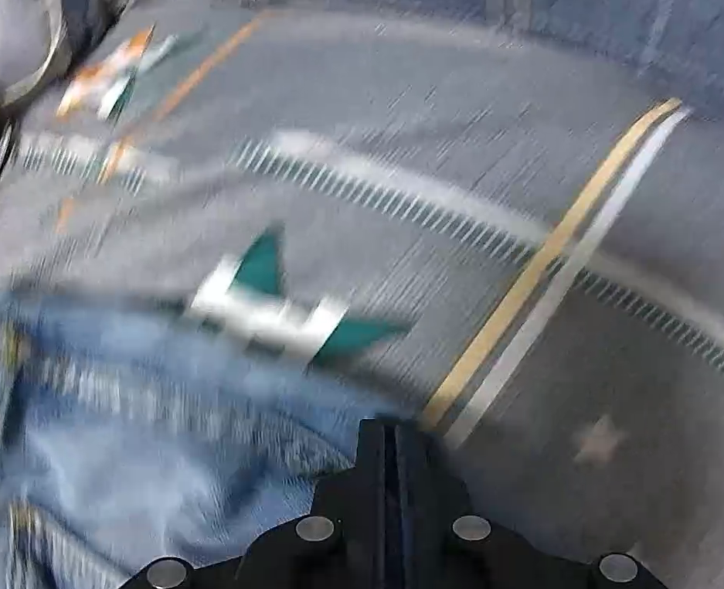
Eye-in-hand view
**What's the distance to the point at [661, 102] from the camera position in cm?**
Looks like 16.2 cm.

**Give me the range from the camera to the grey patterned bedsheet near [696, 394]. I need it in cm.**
It's roughly 11.1 cm from the lens.

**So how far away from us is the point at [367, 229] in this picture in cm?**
14.7 cm from the camera.

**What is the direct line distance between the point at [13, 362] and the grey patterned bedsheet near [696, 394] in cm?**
Close to 23.3 cm.

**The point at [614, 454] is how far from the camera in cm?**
Approximately 10.9 cm.

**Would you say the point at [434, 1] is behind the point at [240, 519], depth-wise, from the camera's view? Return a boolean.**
True

